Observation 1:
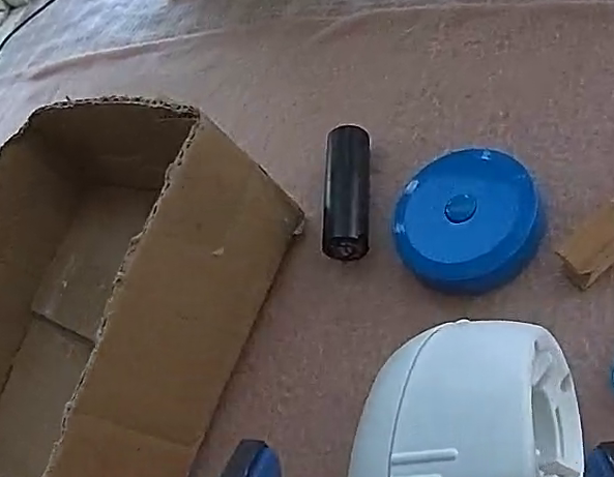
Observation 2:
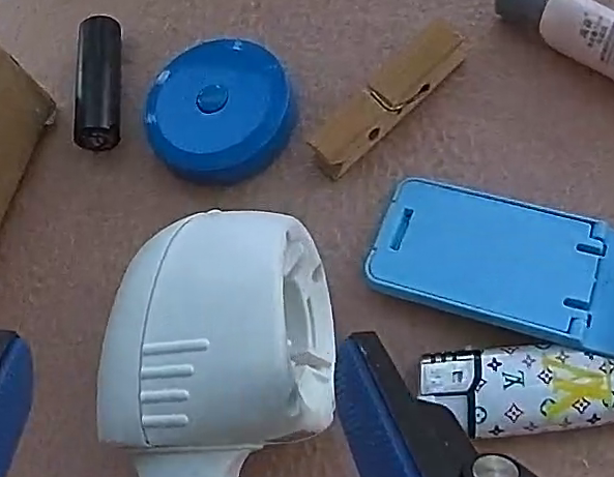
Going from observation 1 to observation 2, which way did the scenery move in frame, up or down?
up
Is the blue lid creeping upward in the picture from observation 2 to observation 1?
no
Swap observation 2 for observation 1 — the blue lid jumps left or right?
right
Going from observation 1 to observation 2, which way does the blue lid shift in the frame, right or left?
left
